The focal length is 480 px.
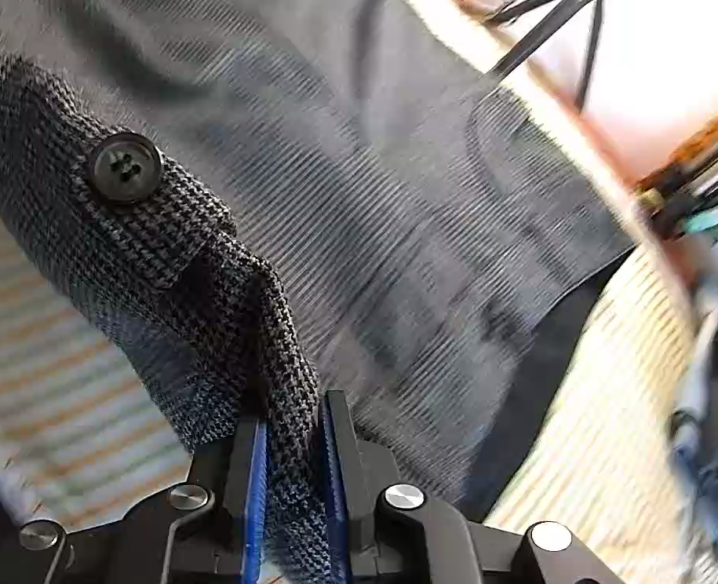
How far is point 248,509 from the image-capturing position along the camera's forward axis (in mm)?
73

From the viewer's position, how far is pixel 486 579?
6.8 centimetres

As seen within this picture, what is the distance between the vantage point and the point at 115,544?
6.0cm

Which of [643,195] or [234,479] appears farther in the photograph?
[643,195]

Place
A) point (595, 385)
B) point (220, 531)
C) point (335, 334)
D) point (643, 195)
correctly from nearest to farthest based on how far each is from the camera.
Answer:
point (220, 531), point (335, 334), point (595, 385), point (643, 195)

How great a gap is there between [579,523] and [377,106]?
302mm

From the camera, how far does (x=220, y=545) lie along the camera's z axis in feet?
0.222

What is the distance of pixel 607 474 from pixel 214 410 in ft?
0.920

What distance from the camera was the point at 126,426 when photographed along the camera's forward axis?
18.9 cm

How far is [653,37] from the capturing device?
0.447m

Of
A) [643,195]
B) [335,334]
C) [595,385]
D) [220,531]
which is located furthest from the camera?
[643,195]

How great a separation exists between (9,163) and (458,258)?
232 millimetres

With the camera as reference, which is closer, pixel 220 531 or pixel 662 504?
pixel 220 531

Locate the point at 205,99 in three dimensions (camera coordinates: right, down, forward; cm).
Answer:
(-8.3, -10.9, 25.1)

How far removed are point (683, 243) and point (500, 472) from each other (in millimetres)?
451

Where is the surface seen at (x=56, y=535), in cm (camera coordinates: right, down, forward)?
(-4.5, 3.8, 5.9)

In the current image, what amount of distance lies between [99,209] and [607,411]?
331 mm

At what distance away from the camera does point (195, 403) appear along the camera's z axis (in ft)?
0.377

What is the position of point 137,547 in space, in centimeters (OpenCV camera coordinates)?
(-3.1, 3.7, 5.9)

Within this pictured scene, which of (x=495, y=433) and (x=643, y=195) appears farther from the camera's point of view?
(x=643, y=195)

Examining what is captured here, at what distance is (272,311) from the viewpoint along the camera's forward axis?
10.7cm

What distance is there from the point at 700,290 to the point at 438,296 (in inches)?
17.09

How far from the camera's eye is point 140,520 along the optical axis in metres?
0.065
